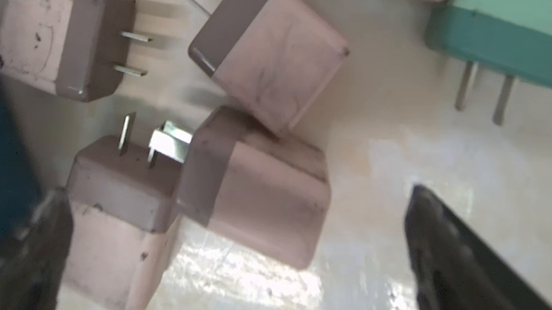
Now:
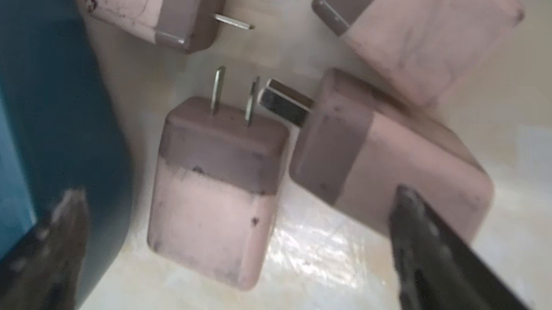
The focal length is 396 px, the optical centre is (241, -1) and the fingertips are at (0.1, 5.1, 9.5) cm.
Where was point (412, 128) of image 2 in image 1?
[269, 152]
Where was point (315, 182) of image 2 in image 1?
[191, 208]
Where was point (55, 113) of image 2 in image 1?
out of view
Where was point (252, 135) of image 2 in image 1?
[146, 172]
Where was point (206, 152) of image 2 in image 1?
[107, 190]
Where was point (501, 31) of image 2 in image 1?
[332, 66]
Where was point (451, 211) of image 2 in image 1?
[297, 218]
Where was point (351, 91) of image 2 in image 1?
[224, 125]
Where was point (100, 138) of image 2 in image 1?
[11, 187]
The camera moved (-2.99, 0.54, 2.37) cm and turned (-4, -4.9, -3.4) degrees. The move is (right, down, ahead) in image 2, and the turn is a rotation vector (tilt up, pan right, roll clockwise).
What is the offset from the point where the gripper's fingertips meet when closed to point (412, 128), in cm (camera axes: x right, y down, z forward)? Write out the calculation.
In image 1: (269, 152)
Lens distortion: small
Corrected for the turn = (269, 152) rotated by (4, 4.9, 3.4) degrees = (294, 125)
Disparity in x = 294 - 412 = -118 px
Pixels from centre = 294 - 241 = 53 px
Depth = (focal length * move right - pixels from centre * move ahead) / disparity = (396 * (-2.99) - 53 * 2.37) / (-118) = (-1184.04 - 125.61) / (-118) = -1309.65 / (-118) = 11.1 cm
Right of the camera ≈ 4.8 cm
Down from the camera ≈ 3.4 cm
Offset = (right, down, depth) - fingertips = (4.8, 3.4, 11.1) - (0.1, 5.1, 9.5) = (4.7, -1.7, 1.6) cm
Between the fingers? no
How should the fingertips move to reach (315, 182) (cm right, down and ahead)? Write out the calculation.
In image 1: (191, 208)
Lens distortion: small
Corrected for the turn = (191, 208) rotated by (4, 4.9, 3.4) degrees = (215, 170)
Disparity in x = 215 - 315 = -100 px
Pixels from centre = 215 - 241 = -26 px
Depth = (focal length * move right - pixels from centre * move ahead) / disparity = (396 * (-2.99) - (-26) * 2.37) / (-100) = (-1184.04 - (-61.62)) / (-100) = -1122.42 / (-100) = 11.2 cm
Right of the camera ≈ 2.1 cm
Down from the camera ≈ 4.8 cm
Offset = (right, down, depth) - fingertips = (2.1, 4.8, 11.2) - (0.1, 5.1, 9.5) = (2.0, -0.3, 1.7) cm
Between the fingers? no
